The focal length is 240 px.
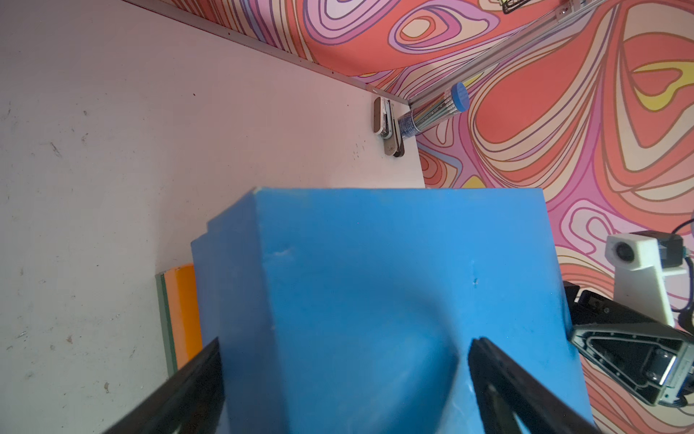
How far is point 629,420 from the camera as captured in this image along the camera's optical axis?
56.7cm

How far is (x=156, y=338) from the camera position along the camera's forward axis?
0.307 meters

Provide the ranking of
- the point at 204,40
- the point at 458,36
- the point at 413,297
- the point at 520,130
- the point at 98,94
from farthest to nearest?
1. the point at 520,130
2. the point at 458,36
3. the point at 204,40
4. the point at 98,94
5. the point at 413,297

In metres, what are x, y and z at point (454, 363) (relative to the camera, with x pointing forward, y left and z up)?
(0.101, -0.044, -0.058)

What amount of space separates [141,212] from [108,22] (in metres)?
0.247

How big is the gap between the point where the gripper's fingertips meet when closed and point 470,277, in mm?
66

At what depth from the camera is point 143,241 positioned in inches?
12.39

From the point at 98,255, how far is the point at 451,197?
1.267 ft

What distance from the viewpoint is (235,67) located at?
1.442 feet

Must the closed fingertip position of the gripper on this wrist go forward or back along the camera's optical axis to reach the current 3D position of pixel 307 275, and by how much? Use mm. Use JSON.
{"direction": "back", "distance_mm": 25}

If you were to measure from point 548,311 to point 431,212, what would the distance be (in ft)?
0.483

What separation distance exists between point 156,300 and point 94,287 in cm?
6.1

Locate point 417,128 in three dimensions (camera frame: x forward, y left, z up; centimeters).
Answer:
(70.4, -20.2, 23.2)

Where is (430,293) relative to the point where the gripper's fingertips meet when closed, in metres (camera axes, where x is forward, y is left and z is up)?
(0.003, -0.033, 0.020)

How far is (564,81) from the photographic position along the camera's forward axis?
1.937 ft

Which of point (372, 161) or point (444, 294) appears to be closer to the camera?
point (444, 294)

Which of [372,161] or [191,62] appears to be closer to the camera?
[191,62]

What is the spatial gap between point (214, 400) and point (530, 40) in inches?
34.91

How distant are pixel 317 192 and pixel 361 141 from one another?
586mm

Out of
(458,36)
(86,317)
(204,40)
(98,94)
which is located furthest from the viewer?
(458,36)

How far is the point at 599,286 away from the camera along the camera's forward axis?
57.2 centimetres

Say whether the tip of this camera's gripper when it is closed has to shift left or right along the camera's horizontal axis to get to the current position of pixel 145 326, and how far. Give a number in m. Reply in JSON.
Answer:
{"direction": "left", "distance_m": 0.252}

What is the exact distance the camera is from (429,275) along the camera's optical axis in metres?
0.100

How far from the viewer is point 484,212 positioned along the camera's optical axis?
0.137 meters

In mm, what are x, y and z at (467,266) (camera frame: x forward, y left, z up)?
(116, -57, -24)

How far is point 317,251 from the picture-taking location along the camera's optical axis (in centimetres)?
7.4
